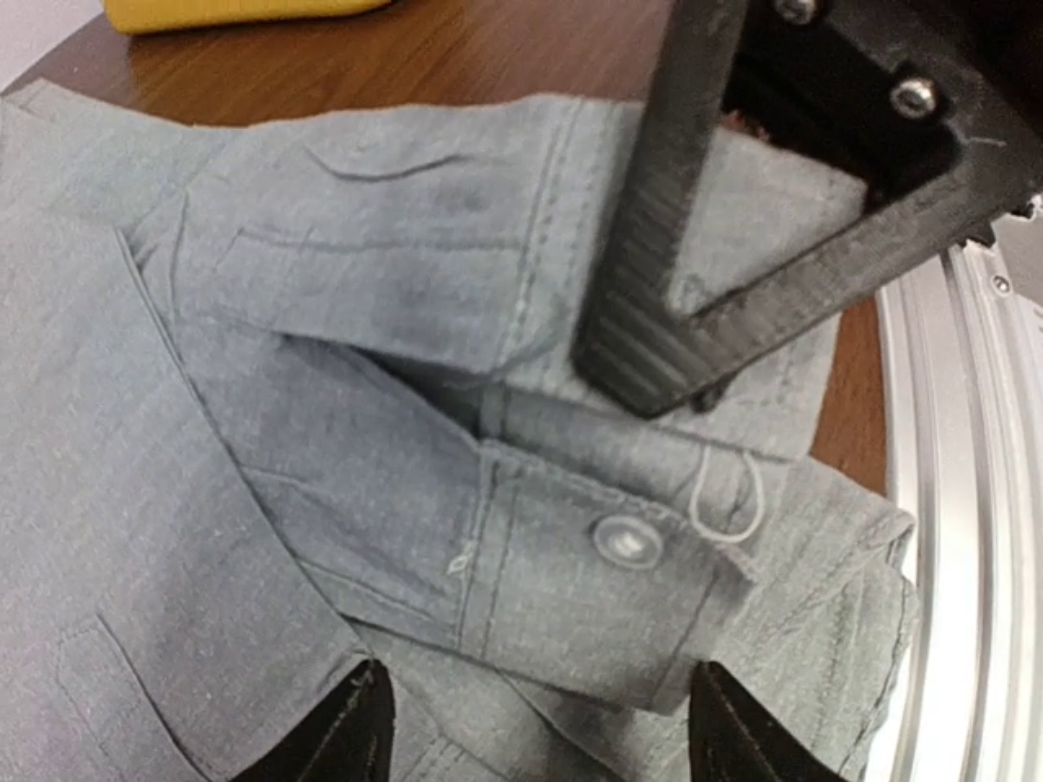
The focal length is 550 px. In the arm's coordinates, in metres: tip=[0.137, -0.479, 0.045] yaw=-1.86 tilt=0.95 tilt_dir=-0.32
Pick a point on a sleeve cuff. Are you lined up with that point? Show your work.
Sleeve cuff: pixel (603, 605)
Going straight down, the gripper lands at: (535, 693)
Gap right in the image ≈ 0.011 m
Gap up in the image ≈ 0.016 m
Image right, in the arm's axes = (cos(yaw), sin(yaw)) = (cos(-1.86), sin(-1.86)) = (-0.285, -0.958)
Image up, in the arm's axes = (-sin(yaw), cos(yaw)) = (0.958, -0.285)
Move = gap right * image right + gap up * image up = 0.011 * (-0.285, -0.958) + 0.016 * (0.958, -0.285) = (0.012, -0.015) m
New position = tip + move = (0.137, -0.479) + (0.012, -0.015) = (0.149, -0.494) m
Length of the move = sqrt(0.012^2 + (-0.015)^2) = 0.019 m
Lined up (within 0.02 m)? 0.019 < 0.02, so yes
